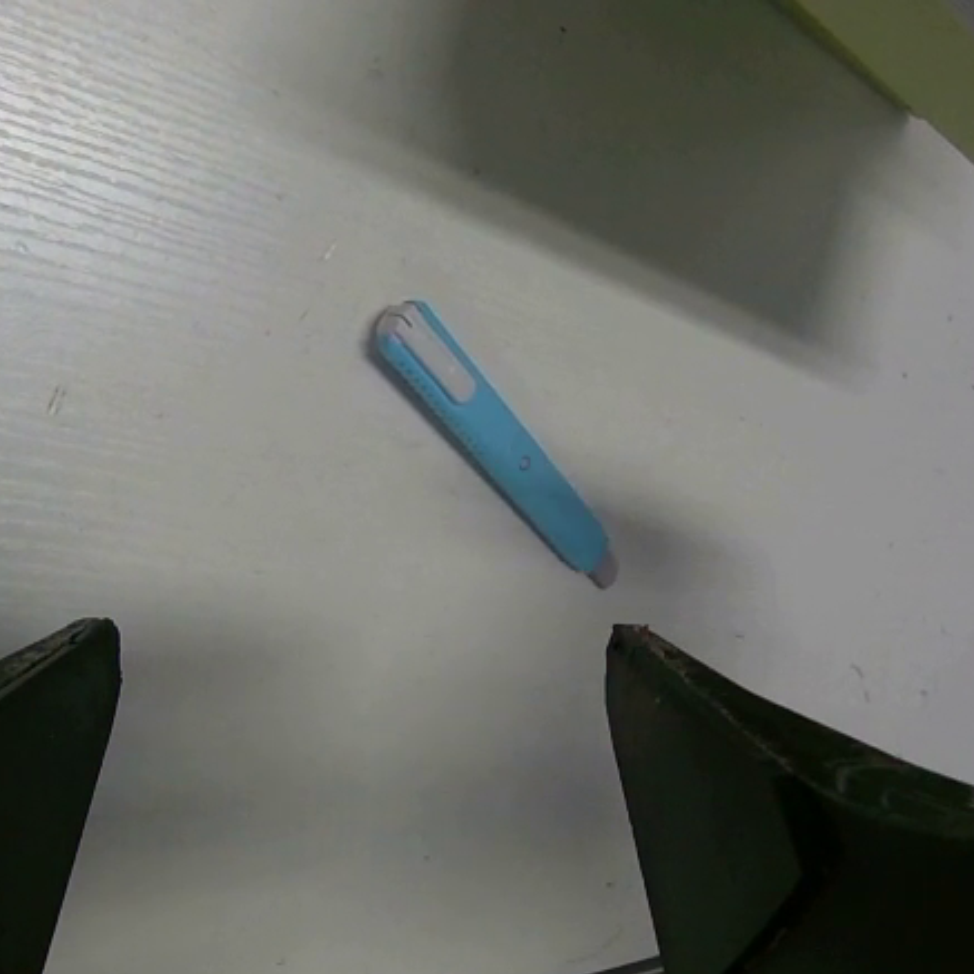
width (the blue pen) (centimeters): 1.9
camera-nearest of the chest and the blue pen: chest
